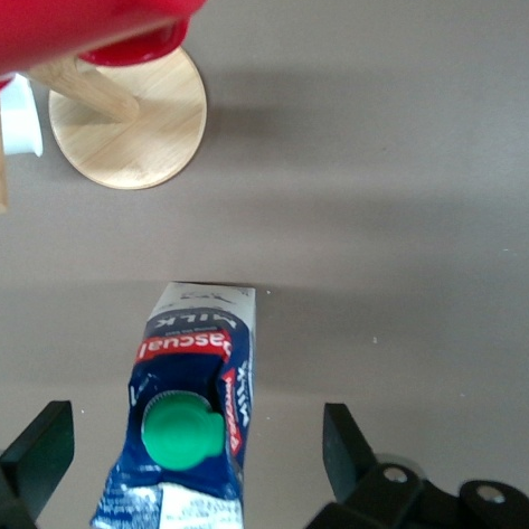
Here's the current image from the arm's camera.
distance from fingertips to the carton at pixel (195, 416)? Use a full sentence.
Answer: The carton at pixel (195, 416) sits 2.1 cm from the gripper's fingertips.
